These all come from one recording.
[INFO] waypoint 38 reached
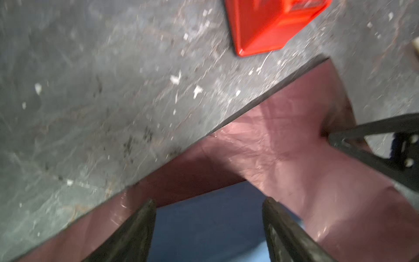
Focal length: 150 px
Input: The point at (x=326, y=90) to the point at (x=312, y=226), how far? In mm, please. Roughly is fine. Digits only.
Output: 173
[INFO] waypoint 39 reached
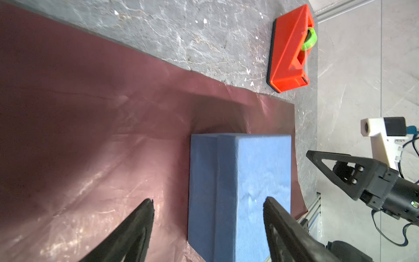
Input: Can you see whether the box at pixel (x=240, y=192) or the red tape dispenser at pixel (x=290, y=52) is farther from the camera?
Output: red tape dispenser
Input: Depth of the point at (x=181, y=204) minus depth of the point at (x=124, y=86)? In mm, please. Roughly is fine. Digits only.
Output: 41
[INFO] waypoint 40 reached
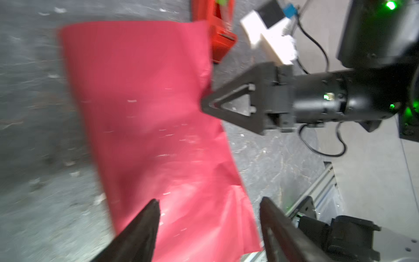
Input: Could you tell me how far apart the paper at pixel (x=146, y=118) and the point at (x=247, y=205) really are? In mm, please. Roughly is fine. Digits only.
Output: 152
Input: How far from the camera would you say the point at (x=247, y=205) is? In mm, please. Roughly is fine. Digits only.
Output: 181
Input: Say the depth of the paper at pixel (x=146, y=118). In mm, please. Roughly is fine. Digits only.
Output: 140
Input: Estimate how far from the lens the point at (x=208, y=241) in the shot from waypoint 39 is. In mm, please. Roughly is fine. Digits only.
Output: 153
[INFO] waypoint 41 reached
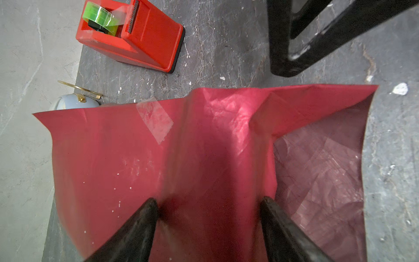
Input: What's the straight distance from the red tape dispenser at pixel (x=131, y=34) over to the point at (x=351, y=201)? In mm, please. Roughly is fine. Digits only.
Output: 234
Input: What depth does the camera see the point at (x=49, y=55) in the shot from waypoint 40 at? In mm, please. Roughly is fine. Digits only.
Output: 166
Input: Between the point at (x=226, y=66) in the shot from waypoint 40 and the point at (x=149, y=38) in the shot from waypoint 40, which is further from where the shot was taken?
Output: point at (x=226, y=66) in the shot from waypoint 40
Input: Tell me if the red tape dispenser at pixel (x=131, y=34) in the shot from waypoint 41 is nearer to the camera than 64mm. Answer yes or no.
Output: no
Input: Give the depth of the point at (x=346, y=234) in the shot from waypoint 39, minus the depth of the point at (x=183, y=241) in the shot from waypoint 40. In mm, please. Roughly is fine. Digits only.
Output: 457
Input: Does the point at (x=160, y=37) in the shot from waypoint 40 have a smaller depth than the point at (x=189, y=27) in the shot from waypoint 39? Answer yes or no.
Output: yes
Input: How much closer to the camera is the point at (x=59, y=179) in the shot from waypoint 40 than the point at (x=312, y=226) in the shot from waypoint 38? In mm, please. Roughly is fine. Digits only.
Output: 42
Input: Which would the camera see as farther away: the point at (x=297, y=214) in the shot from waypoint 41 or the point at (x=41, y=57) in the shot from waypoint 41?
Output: point at (x=41, y=57) in the shot from waypoint 41
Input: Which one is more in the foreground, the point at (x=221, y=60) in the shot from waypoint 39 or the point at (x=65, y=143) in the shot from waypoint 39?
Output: point at (x=65, y=143) in the shot from waypoint 39
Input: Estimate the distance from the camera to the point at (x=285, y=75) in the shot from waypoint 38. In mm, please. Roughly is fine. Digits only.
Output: 178
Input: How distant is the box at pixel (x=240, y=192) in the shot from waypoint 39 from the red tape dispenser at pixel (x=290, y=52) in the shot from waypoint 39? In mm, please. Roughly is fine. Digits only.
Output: 287
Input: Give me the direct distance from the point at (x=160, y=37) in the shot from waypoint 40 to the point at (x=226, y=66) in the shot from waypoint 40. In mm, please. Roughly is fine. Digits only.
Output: 194
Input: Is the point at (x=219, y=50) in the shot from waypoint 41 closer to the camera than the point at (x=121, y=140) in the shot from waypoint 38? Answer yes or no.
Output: no
